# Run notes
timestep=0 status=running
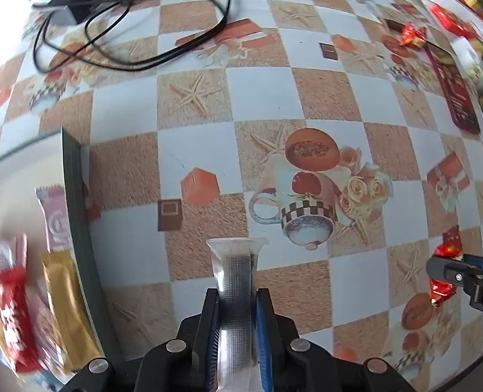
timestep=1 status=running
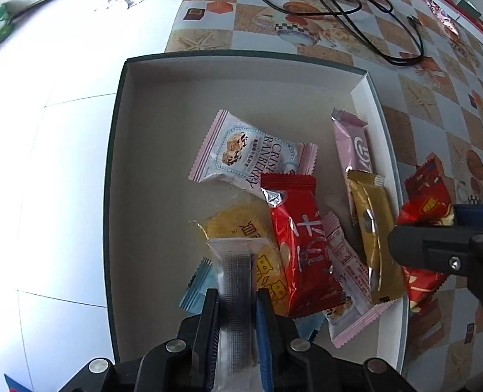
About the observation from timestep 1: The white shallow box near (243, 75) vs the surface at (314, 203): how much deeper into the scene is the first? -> 4.9 cm
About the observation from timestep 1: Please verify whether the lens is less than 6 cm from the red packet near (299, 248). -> no
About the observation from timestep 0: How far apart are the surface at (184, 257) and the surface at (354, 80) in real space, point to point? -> 25.2 cm
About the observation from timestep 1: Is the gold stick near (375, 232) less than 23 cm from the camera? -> yes
